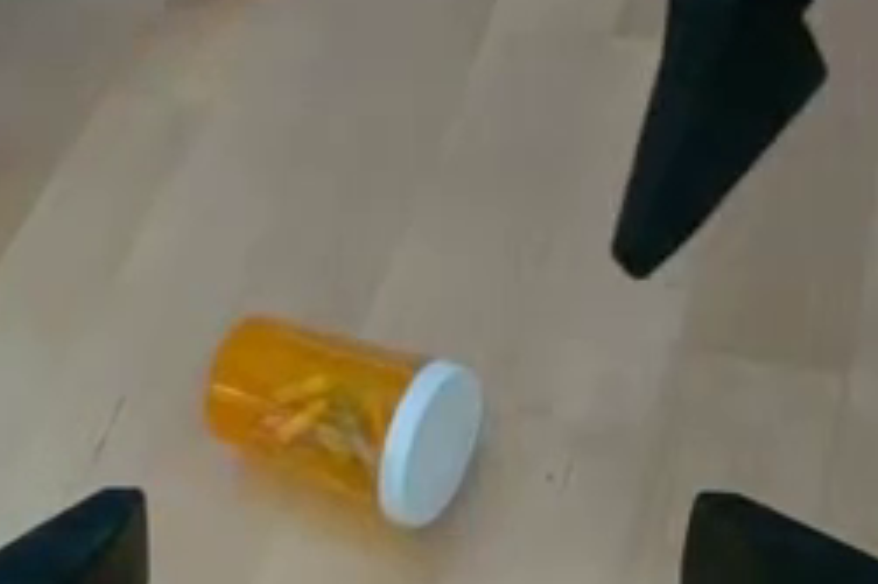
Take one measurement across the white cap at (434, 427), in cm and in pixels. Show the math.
Real size ≈ 4.4 cm
Edges: (402, 525), (455, 366)
Apparent size = √((455 - 402)² + (525 - 366)²) = 168 px
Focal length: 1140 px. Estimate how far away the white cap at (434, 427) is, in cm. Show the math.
Distance from the camera = focal length · real size / apparent size = 1140 · 4.4 / 168 = 29.9 cm
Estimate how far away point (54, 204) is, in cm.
42.3
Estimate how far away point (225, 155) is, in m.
0.419
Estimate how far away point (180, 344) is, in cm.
37.2
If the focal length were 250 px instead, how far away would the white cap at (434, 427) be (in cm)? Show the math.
Distance from the camera = focal length · real size / apparent size = 250 · 4.4 / 168 = 6.5 cm
